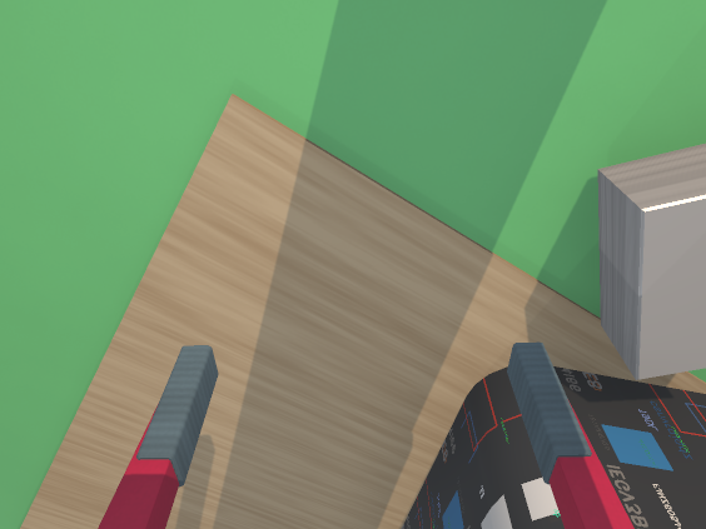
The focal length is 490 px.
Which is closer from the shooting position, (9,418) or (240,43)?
(240,43)

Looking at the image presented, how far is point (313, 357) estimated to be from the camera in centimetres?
19.2

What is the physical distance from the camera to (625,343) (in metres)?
0.158

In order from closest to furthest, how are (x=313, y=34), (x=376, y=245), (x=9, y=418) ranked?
(x=313, y=34), (x=376, y=245), (x=9, y=418)

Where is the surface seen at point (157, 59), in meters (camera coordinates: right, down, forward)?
(-0.054, -0.057, 0.137)

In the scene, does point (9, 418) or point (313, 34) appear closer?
point (313, 34)

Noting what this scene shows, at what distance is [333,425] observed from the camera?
0.213 metres

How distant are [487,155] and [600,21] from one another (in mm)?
44

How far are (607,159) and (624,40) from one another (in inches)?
1.32

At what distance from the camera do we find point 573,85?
13.8 centimetres

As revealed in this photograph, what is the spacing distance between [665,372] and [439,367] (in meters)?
0.076

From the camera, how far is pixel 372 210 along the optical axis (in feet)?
0.518

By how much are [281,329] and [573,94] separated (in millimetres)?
125

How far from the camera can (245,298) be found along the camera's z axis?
178mm

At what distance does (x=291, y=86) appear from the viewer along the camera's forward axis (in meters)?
0.140

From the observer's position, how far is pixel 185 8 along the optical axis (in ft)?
0.425

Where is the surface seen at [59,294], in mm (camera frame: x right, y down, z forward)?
(-108, 11, 181)
